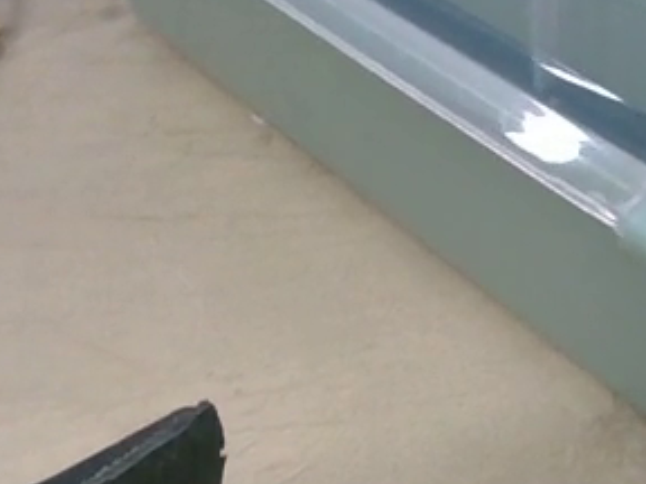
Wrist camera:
camera depth of point (160, 453): 0.131 m
camera depth of point (120, 225): 0.355 m
camera depth of point (122, 375): 0.310 m
camera depth of point (644, 364): 0.232 m
camera depth of point (48, 444): 0.298 m
camera depth of point (106, 370): 0.312 m
measured depth of point (510, 187): 0.220 m
3D dist point (106, 370) to point (510, 187): 0.149 m
